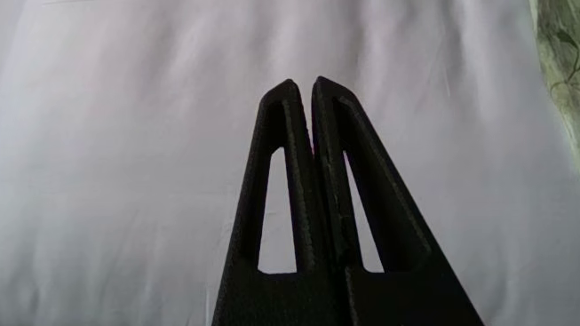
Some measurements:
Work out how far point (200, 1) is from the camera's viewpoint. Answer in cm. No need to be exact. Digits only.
39
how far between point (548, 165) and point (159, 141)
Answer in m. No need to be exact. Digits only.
0.23
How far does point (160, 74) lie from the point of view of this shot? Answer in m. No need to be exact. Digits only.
0.35
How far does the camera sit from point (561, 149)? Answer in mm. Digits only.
352
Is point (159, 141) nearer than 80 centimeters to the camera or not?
Yes.
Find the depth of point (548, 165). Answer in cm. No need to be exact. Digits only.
35
